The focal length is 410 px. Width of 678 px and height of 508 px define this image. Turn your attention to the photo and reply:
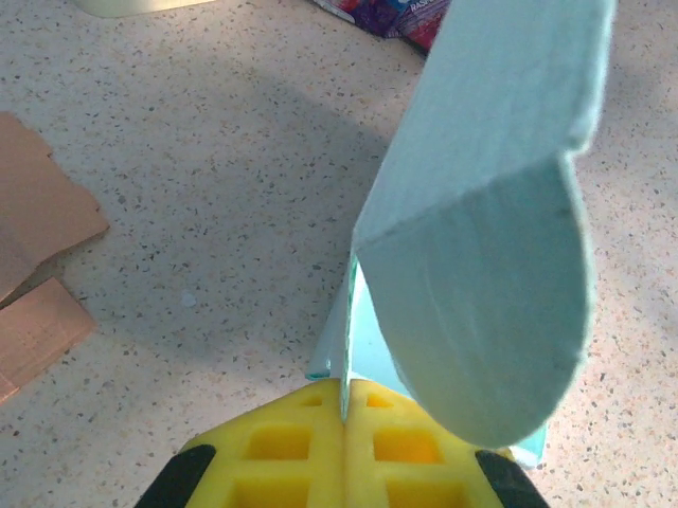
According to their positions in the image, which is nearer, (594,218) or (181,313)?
(181,313)

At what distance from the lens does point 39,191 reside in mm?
221

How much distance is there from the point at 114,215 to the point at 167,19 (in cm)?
14.5

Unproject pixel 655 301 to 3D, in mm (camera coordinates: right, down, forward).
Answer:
(209, 32, 269)

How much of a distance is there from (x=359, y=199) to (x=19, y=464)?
0.718 ft

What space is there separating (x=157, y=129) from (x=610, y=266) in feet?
1.001

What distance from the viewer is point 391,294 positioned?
0.064 m

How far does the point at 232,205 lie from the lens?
0.801ft

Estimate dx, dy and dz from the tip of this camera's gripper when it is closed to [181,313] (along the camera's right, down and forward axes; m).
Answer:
(-0.086, -0.002, 0.128)

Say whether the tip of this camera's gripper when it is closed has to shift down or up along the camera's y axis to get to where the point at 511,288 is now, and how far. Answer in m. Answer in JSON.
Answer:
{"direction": "up", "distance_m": 0.030}

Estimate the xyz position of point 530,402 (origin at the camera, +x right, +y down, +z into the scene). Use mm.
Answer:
(24, 18, 51)

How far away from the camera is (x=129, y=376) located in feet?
0.682

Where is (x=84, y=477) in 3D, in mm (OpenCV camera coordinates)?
(-120, 106, 192)

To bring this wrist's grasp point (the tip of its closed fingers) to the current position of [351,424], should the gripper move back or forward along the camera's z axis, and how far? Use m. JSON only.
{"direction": "back", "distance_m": 0.023}

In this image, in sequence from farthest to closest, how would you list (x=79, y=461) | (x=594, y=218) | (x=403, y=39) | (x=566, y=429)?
(x=403, y=39) → (x=594, y=218) → (x=566, y=429) → (x=79, y=461)

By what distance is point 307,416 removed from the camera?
2.88 inches

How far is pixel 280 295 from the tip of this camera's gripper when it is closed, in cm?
14.4

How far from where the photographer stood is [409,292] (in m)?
0.060

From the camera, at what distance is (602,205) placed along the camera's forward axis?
0.940 ft

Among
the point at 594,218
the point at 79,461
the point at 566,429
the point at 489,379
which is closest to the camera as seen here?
the point at 489,379

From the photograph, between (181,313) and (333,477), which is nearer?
(333,477)

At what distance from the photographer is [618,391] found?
246 millimetres

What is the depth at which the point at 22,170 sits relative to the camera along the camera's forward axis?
0.734ft

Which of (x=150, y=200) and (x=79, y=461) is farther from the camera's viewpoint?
(x=150, y=200)

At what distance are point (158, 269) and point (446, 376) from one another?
202 millimetres

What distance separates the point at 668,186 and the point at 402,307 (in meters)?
0.339

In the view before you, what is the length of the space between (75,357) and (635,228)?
1.167 feet
